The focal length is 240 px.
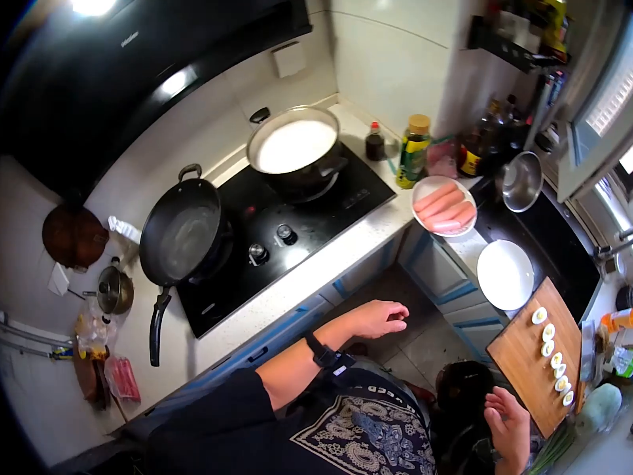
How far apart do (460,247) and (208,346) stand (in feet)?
2.58

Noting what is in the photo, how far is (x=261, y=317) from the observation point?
24.61 inches

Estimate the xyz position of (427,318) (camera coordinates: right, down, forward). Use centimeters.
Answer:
(57.0, 42.4, 111.9)

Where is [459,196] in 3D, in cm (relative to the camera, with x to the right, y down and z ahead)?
(42.0, -12.7, 62.0)

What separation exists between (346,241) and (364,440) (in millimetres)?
508

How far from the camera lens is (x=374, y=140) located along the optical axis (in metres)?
0.67

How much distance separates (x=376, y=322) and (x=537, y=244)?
2.847 feet

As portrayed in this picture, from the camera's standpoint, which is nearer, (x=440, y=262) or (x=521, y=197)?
(x=521, y=197)

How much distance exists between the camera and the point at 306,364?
37.7 cm

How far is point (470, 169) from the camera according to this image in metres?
0.62

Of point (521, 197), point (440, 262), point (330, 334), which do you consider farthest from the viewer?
point (440, 262)

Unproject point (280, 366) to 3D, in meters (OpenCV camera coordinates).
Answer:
(-0.064, 0.207, 0.352)

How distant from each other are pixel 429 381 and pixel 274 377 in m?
1.12

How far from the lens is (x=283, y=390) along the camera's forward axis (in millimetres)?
335

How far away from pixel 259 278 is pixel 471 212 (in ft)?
2.10

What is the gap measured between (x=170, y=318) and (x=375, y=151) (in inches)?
33.46

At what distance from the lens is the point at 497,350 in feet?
1.43

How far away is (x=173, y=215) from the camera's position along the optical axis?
701 mm

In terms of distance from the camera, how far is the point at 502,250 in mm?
520

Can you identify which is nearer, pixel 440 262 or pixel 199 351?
pixel 199 351

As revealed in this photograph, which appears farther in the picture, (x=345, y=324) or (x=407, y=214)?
(x=407, y=214)

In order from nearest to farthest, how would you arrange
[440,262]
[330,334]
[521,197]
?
[330,334]
[521,197]
[440,262]

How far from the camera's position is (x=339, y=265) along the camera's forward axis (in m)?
0.64
